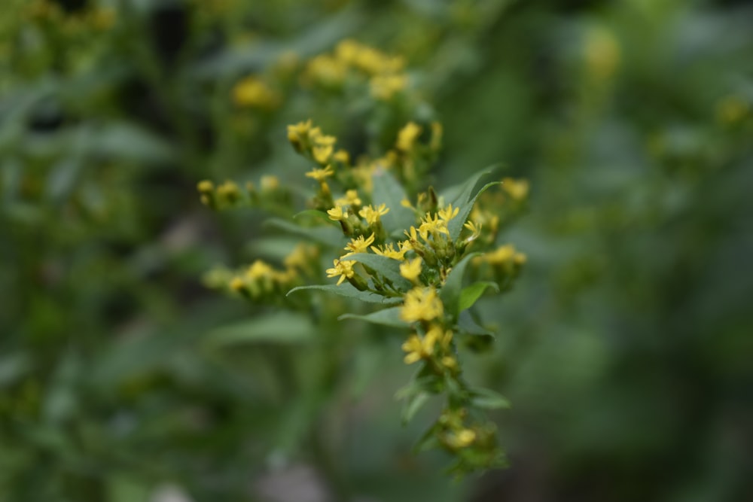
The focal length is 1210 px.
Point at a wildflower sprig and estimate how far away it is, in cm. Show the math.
Location: (403, 271)
Endpoints: (298, 123), (503, 463)
Span in the image = √((503 − 298)² + (463 − 123)²) = 397 px
Real span ≈ 10.3 cm
Depth = focal length × real span / span in the image = 1210 × 10.3 / 397 = 31.4 cm
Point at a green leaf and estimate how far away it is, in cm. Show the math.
Location: (349, 293)
Endpoints: (288, 291), (402, 300)
Span in the image = √((402 − 288)² + (300 − 291)²) = 114 px
Real span ≈ 2.9 cm
Depth = focal length × real span / span in the image = 1210 × 2.9 / 114 = 30.8 cm
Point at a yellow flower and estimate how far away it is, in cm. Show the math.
Location: (254, 94)
Endpoints: (233, 88), (279, 100)
Span in the image = √((279 − 233)² + (100 − 88)²) = 48 px
Real span ≈ 1.9 cm
Depth = focal length × real span / span in the image = 1210 × 1.9 / 48 = 47.9 cm
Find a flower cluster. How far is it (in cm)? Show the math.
Location: (358, 70)
Endpoints: (308, 63), (406, 76)
Span in the image = √((406 − 308)² + (76 − 63)²) = 99 px
Real span ≈ 3.7 cm
Depth = focal length × real span / span in the image = 1210 × 3.7 / 99 = 45.2 cm
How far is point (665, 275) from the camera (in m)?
0.642
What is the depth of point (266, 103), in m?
0.477
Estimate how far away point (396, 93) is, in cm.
39.9
